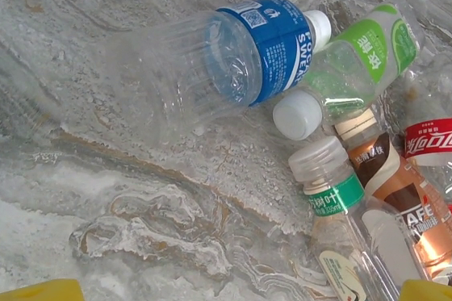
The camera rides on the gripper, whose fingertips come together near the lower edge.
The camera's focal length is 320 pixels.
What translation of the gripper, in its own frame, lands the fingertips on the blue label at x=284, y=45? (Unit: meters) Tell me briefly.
It's 0.026 meters right, 0.062 meters up and 0.136 meters forward.
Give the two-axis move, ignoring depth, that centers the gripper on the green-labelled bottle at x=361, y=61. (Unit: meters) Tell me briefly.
0.087 meters right and 0.050 meters up should do it.
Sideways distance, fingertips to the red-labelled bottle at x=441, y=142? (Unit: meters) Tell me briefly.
About 0.180 meters right, I think.
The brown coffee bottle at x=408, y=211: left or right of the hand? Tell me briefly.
Right for the brown coffee bottle at x=408, y=211.
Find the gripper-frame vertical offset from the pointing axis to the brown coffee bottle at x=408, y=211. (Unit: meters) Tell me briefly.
Shift 0.057 meters down.
